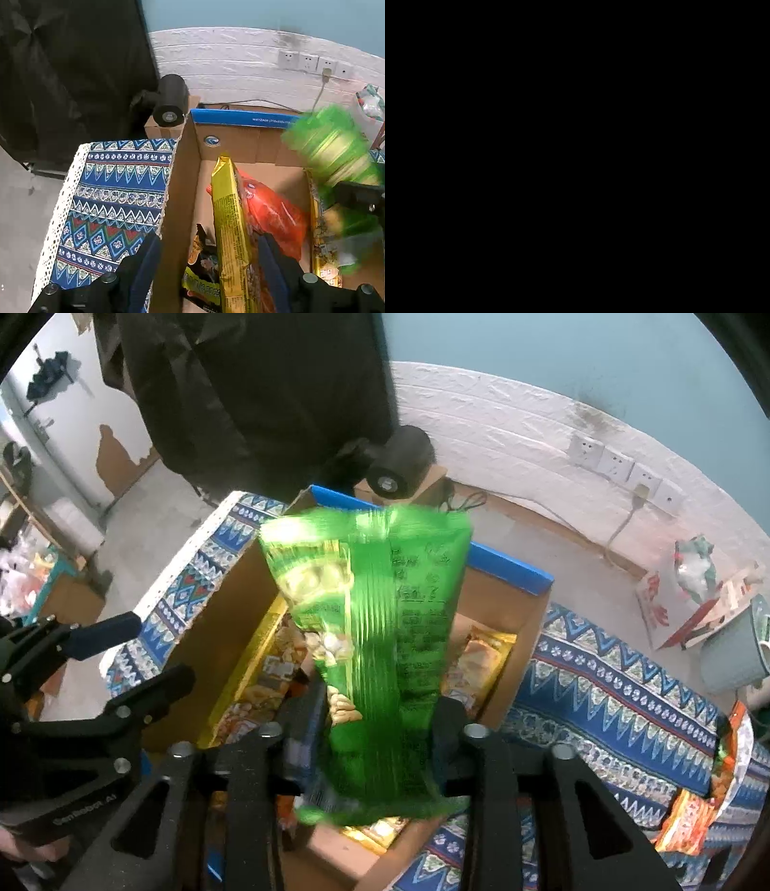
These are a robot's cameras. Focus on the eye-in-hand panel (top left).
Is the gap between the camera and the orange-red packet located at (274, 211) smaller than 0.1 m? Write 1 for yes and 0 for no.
0

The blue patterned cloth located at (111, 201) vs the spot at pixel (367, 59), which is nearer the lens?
blue patterned cloth located at (111, 201)

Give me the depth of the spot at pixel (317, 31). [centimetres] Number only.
57.5

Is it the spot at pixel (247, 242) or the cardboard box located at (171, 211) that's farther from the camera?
cardboard box located at (171, 211)

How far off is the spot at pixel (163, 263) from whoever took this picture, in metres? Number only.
0.174

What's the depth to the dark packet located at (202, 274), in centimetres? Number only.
19.0

